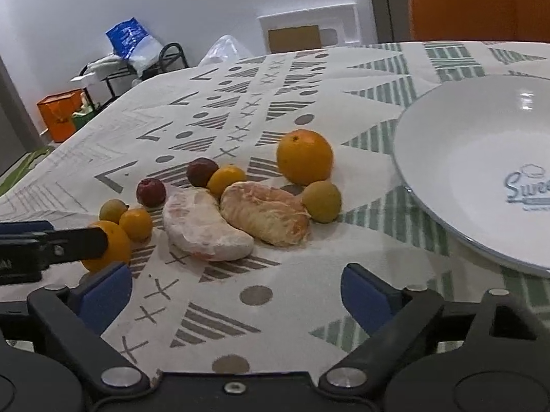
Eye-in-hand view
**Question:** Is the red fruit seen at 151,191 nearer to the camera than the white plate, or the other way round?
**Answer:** the white plate

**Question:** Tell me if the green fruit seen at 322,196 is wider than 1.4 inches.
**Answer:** no

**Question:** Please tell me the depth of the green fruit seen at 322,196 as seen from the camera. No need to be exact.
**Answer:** roughly 9 inches

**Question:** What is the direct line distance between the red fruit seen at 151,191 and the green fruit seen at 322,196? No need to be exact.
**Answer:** roughly 6 inches

